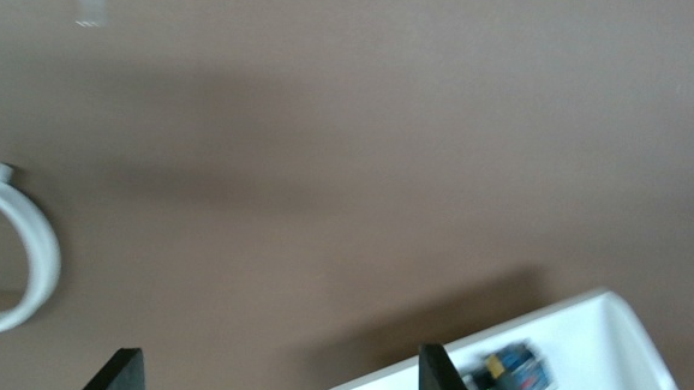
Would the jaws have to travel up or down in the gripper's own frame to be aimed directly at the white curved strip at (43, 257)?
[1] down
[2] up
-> 1
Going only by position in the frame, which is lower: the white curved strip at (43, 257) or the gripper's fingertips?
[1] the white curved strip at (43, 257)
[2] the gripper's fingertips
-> 2
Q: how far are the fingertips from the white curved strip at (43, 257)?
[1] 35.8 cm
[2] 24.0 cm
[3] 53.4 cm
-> 1
